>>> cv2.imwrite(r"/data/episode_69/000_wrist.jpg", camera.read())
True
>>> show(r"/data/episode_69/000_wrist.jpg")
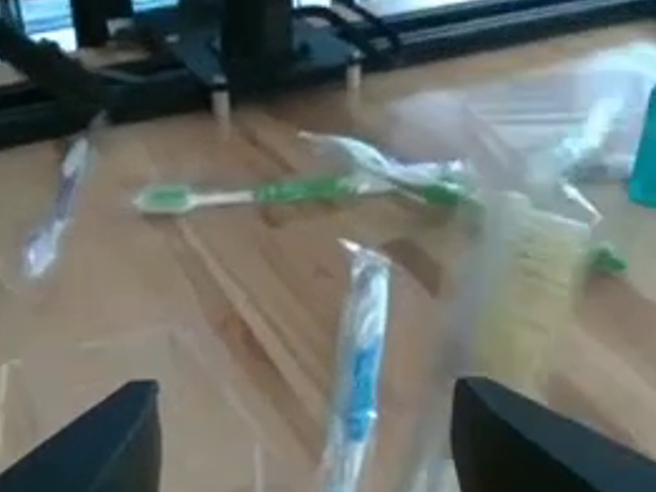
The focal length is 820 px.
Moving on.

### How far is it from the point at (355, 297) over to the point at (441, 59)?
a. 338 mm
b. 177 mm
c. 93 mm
a

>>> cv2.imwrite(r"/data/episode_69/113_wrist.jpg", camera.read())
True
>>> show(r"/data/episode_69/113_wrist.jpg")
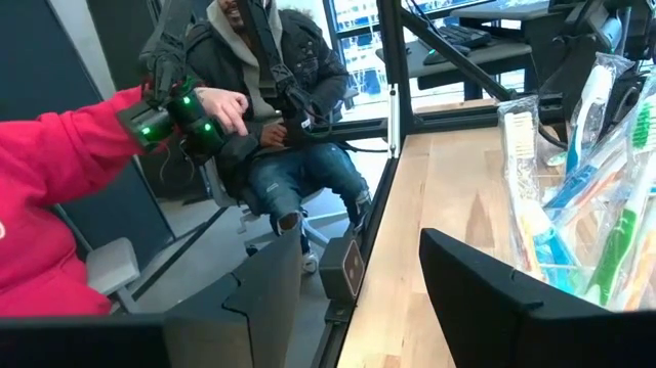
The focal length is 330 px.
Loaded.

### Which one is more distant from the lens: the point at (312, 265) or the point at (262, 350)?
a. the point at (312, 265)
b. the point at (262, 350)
a

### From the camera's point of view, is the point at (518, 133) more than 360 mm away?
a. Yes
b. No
b

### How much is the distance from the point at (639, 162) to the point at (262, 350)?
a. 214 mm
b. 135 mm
a

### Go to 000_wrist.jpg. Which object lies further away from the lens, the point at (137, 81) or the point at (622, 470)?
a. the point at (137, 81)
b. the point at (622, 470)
a

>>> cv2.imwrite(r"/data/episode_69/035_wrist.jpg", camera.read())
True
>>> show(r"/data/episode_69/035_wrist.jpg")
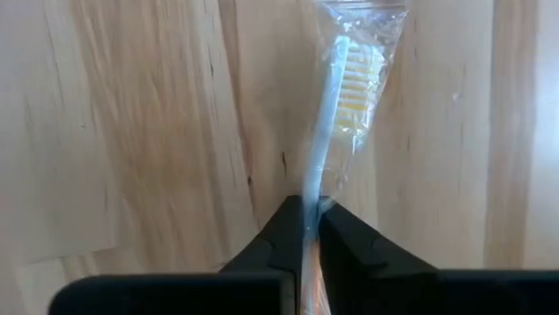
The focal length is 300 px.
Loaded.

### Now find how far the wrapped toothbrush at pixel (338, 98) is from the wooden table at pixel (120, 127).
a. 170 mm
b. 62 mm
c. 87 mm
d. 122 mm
b

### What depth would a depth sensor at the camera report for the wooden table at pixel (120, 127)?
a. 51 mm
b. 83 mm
b

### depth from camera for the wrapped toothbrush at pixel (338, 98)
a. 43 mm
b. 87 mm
b

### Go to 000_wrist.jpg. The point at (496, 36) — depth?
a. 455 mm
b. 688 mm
b

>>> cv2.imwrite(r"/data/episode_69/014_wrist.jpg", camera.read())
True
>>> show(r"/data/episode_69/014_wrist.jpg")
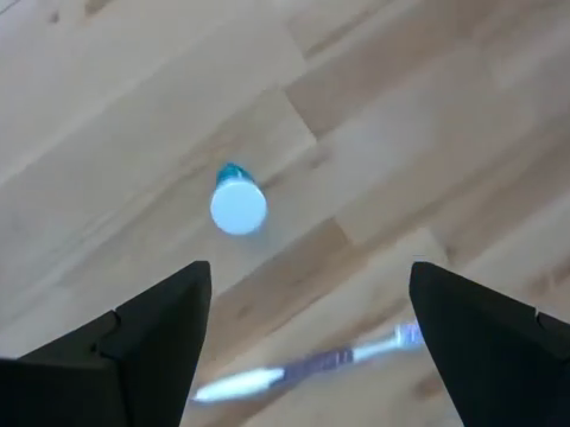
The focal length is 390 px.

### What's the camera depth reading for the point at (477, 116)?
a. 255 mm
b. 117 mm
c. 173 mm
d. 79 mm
a

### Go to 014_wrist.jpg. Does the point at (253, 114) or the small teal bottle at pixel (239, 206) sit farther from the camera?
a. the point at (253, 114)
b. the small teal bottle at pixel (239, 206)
a

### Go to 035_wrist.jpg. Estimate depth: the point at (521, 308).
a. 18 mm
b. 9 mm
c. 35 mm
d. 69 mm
c

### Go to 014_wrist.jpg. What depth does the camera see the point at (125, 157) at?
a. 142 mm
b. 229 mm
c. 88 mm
b

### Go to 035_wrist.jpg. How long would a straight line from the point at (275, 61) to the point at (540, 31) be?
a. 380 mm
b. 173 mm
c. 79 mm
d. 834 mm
c

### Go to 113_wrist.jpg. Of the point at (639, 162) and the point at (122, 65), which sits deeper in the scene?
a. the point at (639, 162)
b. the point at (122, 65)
b

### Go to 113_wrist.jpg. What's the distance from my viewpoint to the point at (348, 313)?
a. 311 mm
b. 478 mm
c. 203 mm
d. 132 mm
a

